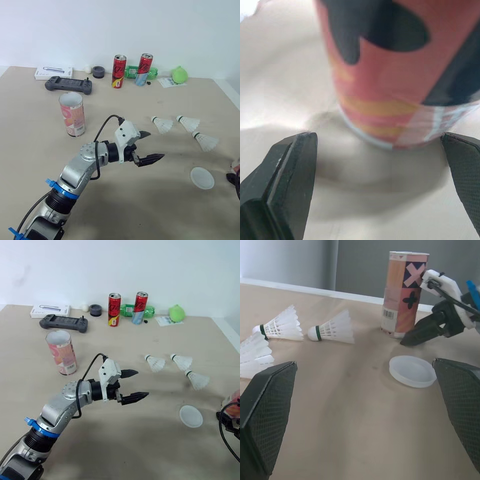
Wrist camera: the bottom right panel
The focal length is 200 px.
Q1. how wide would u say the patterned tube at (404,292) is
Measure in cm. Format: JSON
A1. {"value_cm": 6}

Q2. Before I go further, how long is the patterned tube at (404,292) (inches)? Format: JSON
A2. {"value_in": 6}

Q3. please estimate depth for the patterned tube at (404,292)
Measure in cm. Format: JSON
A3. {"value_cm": 35}

